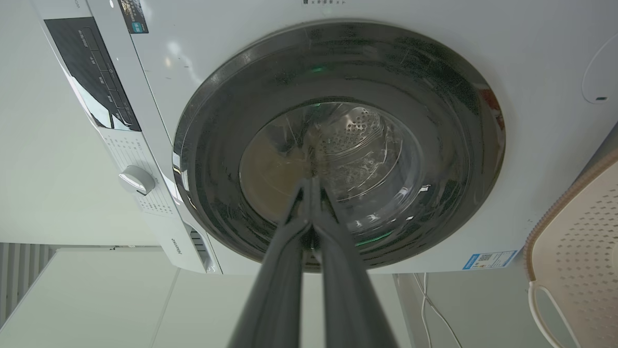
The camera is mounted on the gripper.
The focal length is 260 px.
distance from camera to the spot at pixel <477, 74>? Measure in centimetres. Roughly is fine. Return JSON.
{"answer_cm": 32}
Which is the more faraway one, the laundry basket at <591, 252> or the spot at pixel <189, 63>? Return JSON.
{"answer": "laundry basket at <591, 252>"}
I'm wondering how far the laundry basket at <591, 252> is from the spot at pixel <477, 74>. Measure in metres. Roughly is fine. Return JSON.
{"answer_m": 0.38}
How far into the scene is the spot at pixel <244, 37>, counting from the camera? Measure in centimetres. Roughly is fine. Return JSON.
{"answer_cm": 30}
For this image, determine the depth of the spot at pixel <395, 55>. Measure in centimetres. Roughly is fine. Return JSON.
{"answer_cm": 28}
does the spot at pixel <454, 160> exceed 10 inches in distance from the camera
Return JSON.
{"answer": true}
